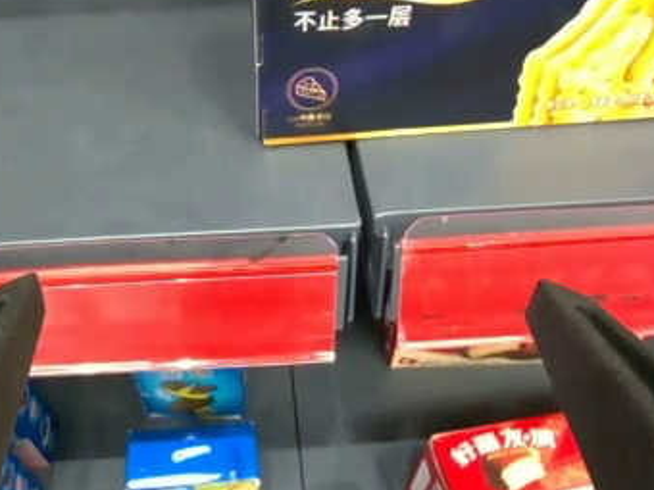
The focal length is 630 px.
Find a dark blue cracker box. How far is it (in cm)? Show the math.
Pixel: (191, 464)
Edges: (125, 487), (257, 476)
Span in pixels = sqrt((257 - 125)^2 + (487 - 476)^2) = 132 px
Real span: about 9.5 cm
Depth = focal length * real span / span in pixels = 630 * 9.5 / 132 = 45.3 cm
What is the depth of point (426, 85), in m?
0.208
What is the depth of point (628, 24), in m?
0.193
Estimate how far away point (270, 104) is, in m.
0.211
